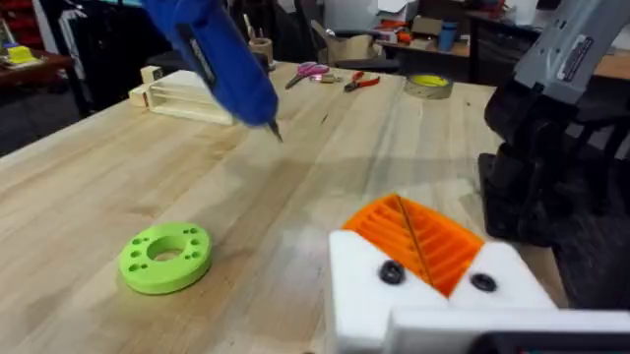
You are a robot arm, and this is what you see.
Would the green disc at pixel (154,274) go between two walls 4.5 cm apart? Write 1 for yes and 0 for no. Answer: 0
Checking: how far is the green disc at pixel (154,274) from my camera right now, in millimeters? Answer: 335 mm.
